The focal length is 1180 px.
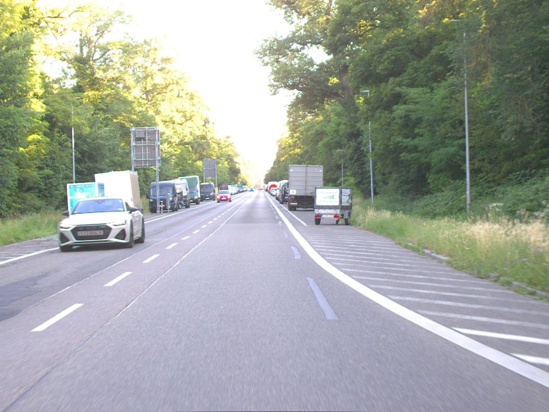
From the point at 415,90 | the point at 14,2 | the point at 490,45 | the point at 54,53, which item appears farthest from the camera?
the point at 54,53

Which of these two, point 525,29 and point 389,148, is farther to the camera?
point 389,148

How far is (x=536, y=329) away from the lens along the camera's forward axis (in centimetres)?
1295

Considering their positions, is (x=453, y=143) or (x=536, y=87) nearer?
(x=536, y=87)

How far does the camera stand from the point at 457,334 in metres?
12.4

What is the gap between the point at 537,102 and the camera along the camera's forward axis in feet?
142

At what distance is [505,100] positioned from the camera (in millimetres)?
47709

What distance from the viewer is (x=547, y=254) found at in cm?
1779

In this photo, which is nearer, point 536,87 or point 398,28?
point 536,87

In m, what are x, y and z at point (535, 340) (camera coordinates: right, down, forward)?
(2.64, 1.35, 11.94)

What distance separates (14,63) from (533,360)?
5309 centimetres

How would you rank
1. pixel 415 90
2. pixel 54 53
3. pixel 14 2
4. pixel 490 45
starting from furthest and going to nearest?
1. pixel 54 53
2. pixel 14 2
3. pixel 415 90
4. pixel 490 45

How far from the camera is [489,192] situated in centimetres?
5251

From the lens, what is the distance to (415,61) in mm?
68819

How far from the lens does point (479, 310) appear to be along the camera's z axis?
14911mm

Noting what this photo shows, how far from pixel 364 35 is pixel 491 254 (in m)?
47.1

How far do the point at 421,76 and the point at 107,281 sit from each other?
46.7 metres

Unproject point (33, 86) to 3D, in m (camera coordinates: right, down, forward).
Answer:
(-13.13, -6.47, 63.92)

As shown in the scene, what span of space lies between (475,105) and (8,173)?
24.0 meters

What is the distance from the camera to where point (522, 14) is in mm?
43718

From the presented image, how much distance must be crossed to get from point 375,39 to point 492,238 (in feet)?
160

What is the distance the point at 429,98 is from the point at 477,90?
6624 mm

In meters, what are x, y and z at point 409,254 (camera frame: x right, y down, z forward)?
(3.20, 1.14, 27.88)
